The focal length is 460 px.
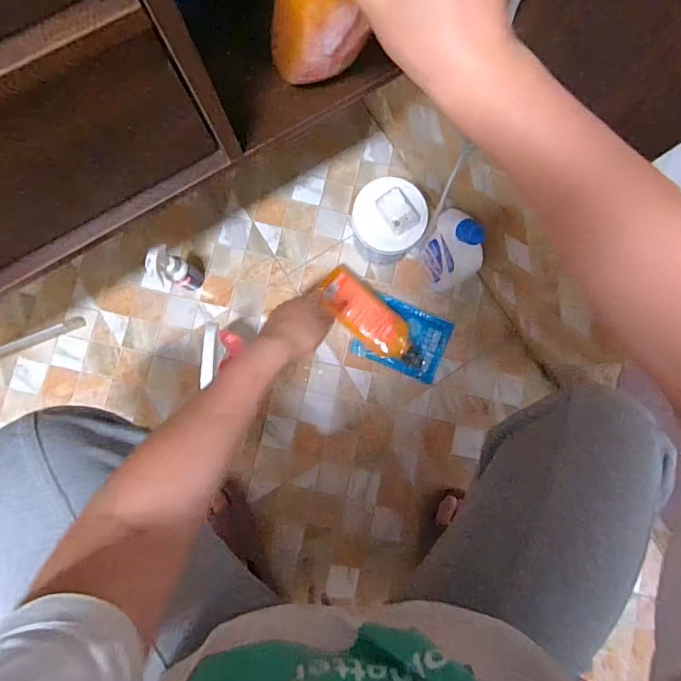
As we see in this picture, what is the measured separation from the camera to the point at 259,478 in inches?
30.75

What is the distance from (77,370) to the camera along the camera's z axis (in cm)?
80.1

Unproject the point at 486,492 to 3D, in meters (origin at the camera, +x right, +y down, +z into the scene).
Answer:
(0.161, 0.167, 0.498)

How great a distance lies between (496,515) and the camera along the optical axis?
476 mm

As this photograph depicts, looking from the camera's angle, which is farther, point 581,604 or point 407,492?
point 407,492

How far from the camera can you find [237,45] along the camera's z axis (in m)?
0.430

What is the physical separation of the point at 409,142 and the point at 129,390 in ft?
2.122

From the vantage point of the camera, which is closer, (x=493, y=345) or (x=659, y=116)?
(x=659, y=116)

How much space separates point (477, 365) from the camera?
784mm

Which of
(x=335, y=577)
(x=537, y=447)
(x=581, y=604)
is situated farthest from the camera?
(x=335, y=577)

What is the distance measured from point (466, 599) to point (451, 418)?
0.348 meters

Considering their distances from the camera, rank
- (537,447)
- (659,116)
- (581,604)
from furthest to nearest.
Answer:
(537,447)
(581,604)
(659,116)

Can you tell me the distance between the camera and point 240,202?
821 mm

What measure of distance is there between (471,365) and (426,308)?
0.127 meters

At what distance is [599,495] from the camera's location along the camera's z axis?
391 millimetres

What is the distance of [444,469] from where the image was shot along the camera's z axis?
2.543 feet

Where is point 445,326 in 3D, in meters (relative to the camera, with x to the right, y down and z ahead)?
(0.185, -0.025, 0.778)

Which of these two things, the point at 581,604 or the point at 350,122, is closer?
the point at 581,604

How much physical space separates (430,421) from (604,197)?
24.01 inches

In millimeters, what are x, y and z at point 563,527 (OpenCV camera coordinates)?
(206, 172, 414)

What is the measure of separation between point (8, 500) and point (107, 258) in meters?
0.507

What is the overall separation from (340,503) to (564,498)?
1.427 feet

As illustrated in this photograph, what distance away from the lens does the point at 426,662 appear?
24.3 centimetres
